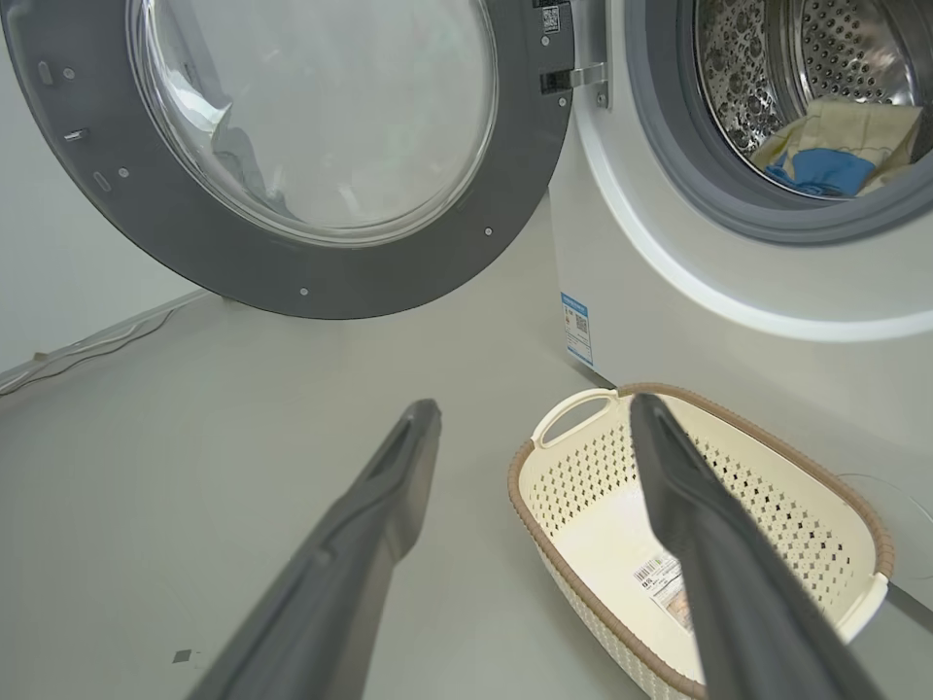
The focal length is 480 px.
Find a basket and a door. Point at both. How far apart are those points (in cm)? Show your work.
Basket: pixel (812, 525), depth ≈ 41.6 cm
Door: pixel (208, 243), depth ≈ 41.3 cm
Gap in the image plane ≈ 58.0 cm
Depth gap = 41.6 - 41.3 = 0.3 cm
Distance = sqrt(gap in the image plane^2 + depth gap^2) = sqrt(58.0^2 + 0.3^2) = 58.0 cm
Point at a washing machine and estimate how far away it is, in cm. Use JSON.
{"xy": [791, 388], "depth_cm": 42.9}
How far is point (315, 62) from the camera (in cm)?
36.8
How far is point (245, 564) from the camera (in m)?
0.548
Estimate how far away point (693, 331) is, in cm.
50.3
